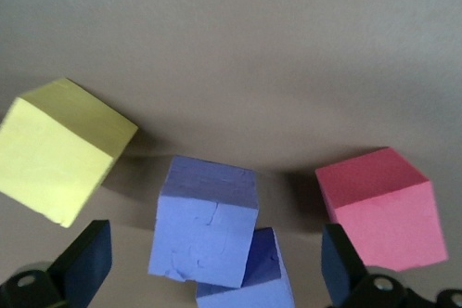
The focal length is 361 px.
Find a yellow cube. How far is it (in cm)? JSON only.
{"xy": [53, 150], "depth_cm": 21.0}
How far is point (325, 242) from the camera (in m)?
0.146
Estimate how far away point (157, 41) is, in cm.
25.2
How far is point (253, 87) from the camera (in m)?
0.261
